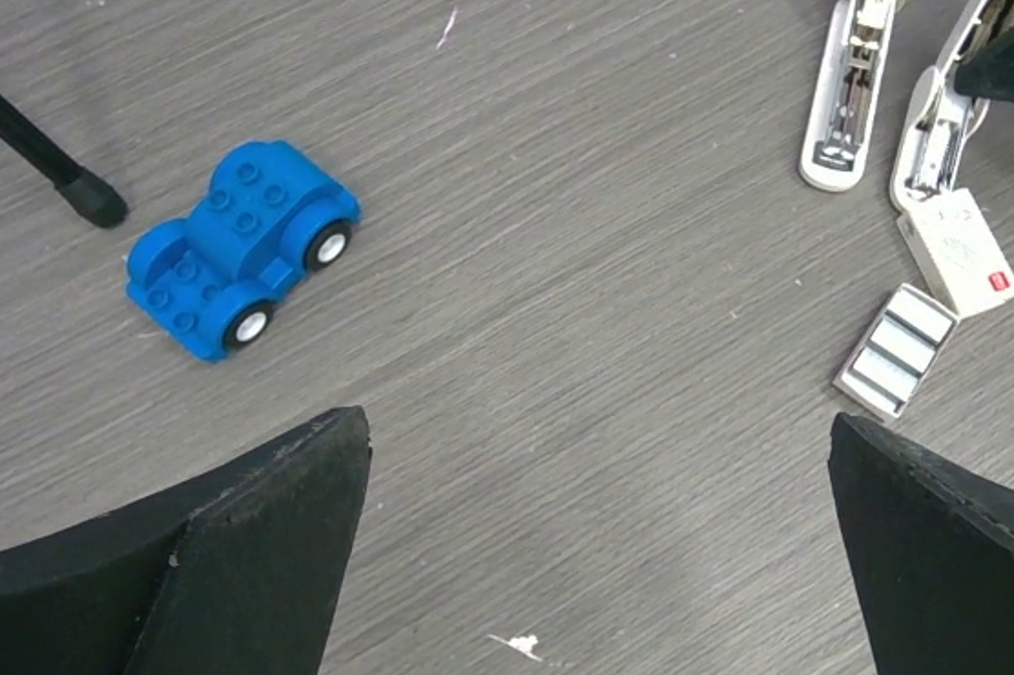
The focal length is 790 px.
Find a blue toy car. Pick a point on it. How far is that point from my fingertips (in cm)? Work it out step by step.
Where the fingertips would meet: pixel (593, 424), depth ≈ 14.9 cm
Blue toy car: pixel (221, 261), depth ≈ 32.3 cm
Forward = object depth - fingertip depth = 32.3 - 14.9 = 17.4 cm
Right of the fingertips ≈ -15.7 cm
Down from the fingertips ≈ -4.5 cm
Total distance = √(forward² + right² + down²) = √(17.4² + (-15.7)² + (-4.5)²) = 23.9 cm
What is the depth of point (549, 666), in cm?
31.7
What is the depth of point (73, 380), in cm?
34.2
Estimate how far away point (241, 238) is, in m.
0.323
